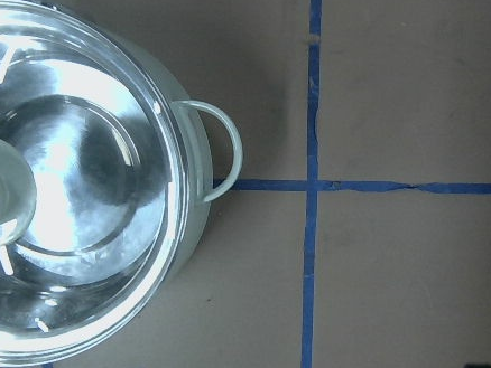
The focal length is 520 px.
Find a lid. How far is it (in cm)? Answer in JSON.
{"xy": [15, 71], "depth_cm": 39.7}
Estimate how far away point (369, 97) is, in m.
0.463
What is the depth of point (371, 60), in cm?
45.9
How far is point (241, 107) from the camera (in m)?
0.464
